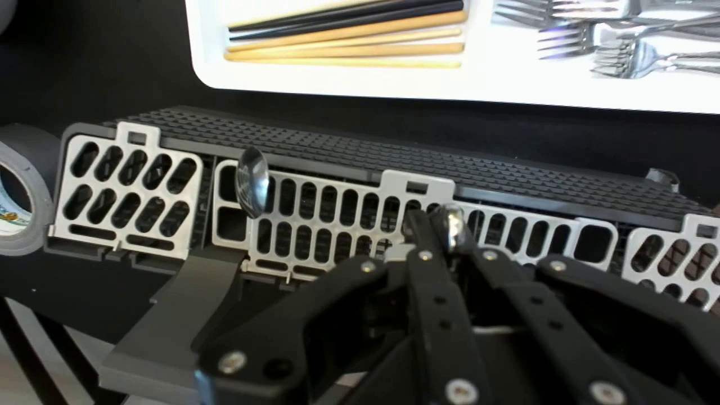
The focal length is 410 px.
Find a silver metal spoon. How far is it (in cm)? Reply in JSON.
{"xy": [252, 183], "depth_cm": 21.1}
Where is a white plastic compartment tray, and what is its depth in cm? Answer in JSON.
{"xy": [349, 79], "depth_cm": 34.0}
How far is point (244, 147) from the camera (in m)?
0.285
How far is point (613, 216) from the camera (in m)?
0.252
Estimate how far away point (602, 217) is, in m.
0.254
